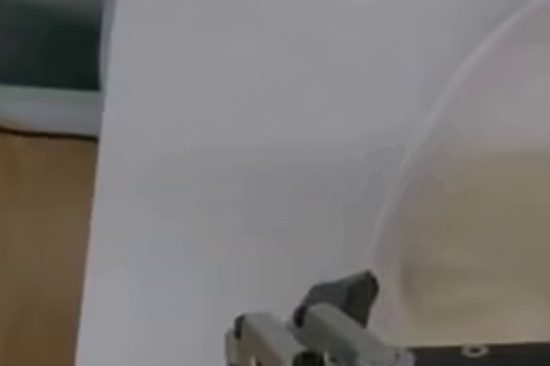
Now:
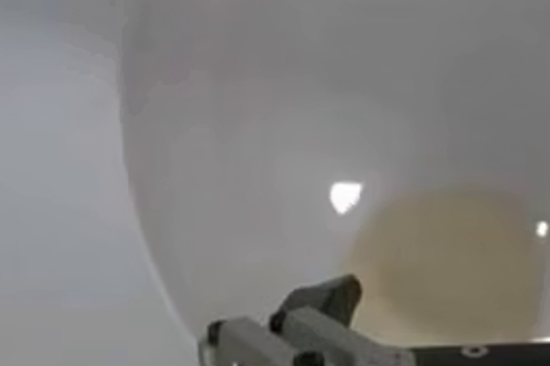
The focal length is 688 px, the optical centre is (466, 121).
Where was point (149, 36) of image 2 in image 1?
hidden
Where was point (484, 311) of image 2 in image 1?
out of view
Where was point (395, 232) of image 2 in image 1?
out of view
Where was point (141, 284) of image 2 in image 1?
out of view
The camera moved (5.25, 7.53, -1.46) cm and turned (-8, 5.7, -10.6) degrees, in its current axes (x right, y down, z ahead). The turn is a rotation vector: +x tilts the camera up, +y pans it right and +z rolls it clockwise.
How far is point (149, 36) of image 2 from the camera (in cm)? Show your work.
In image 1: hidden, so can't triangulate
Depth by eye ≈ 27.0 cm
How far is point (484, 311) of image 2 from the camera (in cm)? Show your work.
In image 1: out of view, so can't triangulate
Depth by eye ≈ 28.5 cm
